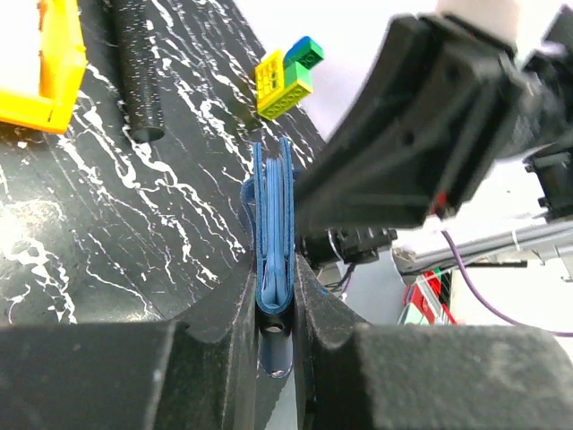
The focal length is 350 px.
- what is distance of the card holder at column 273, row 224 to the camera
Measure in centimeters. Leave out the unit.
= 12.2
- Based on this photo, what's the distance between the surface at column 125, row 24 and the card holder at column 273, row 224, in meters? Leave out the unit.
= 0.416
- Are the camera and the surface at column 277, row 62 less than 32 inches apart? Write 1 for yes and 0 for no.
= 1
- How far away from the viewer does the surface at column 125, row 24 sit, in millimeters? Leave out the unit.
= 414
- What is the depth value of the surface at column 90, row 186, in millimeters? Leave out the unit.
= 354
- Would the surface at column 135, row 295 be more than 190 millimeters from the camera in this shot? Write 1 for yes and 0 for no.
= 1
